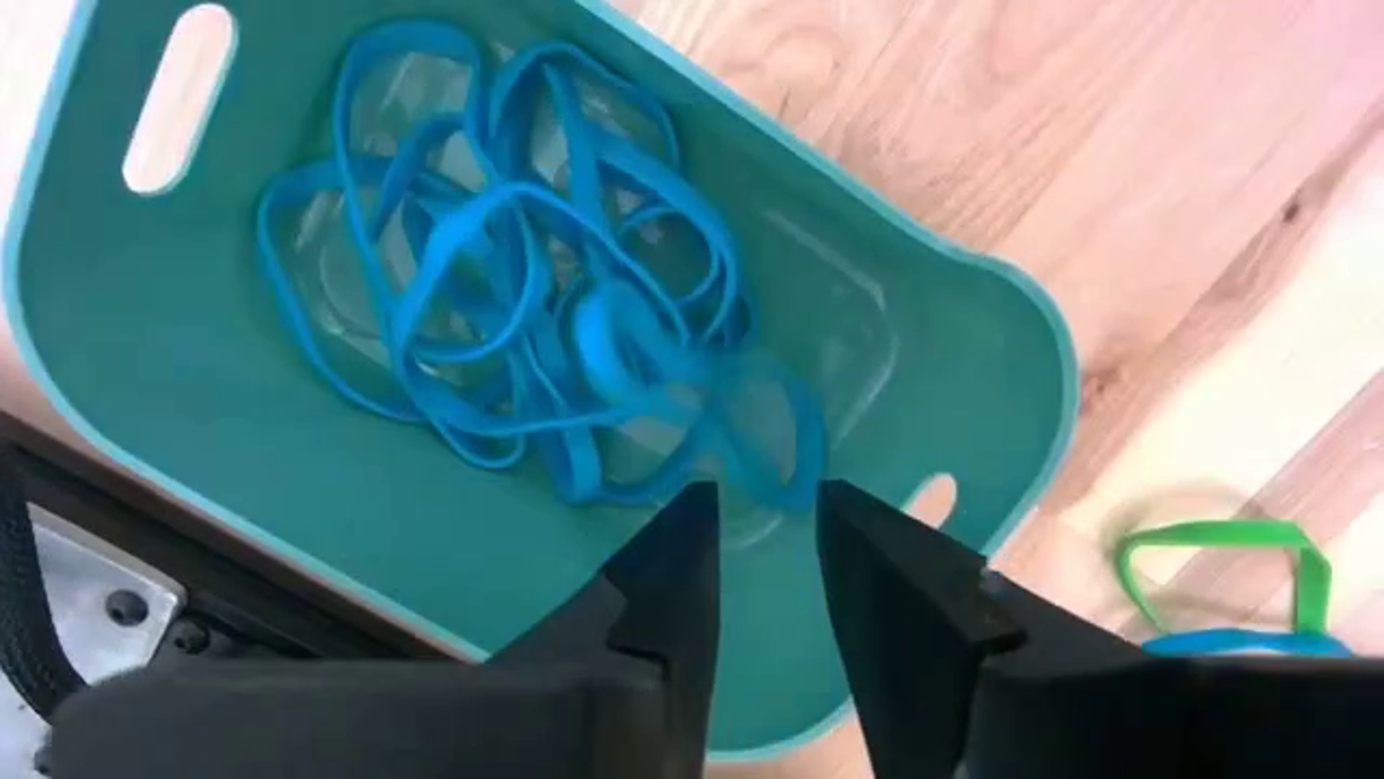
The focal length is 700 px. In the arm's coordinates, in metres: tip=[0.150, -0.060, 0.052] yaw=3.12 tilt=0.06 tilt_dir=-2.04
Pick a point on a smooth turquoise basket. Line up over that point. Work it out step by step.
Smooth turquoise basket: pixel (920, 332)
Spot straight below the gripper: (735, 404)
Offset right in the image ~ 0.040 m
Offset up in the image ~ 0.019 m
Image right, in the arm's axes = (cos(yaw), sin(yaw)) = (cos(3.12), sin(3.12)) = (-1.000, 0.022)
Image up, in the arm's axes = (-sin(yaw), cos(yaw)) = (-0.022, -1.000)
Move = offset right * image right + offset up * image up = 0.040 * (-1.000, 0.022) + 0.019 * (-0.022, -1.000) = (-0.040, -0.018) m
Goal = tip + move = (0.150, -0.060) + (-0.040, -0.018) = (0.110, -0.078) m
Length of the move = sqrt((-0.040)**2 + (-0.018)**2) = 0.044 m
Already lined up (within 0.02 m)? 0.044 >= 0.02, so no
